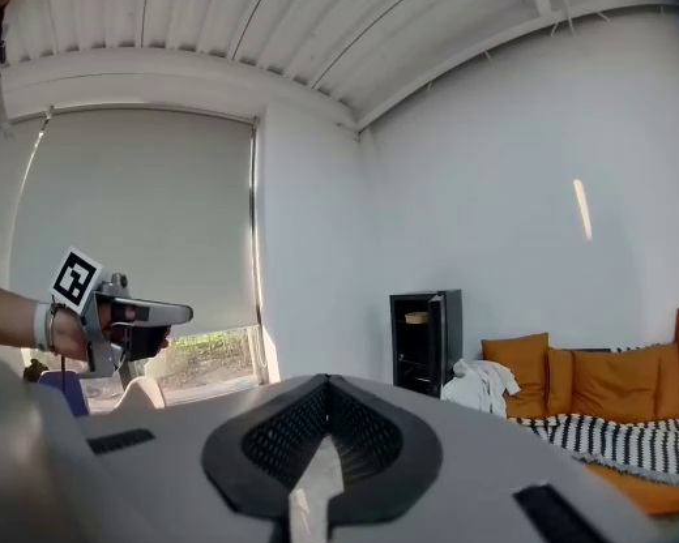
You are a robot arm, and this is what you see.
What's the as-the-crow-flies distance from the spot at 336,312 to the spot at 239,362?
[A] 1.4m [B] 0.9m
B

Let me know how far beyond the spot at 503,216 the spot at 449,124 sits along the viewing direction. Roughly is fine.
0.2m

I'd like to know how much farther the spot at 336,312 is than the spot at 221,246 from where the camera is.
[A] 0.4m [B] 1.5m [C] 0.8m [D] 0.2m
D

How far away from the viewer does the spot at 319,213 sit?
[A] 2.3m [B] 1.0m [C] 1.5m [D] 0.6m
C

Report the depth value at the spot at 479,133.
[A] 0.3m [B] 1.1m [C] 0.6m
B

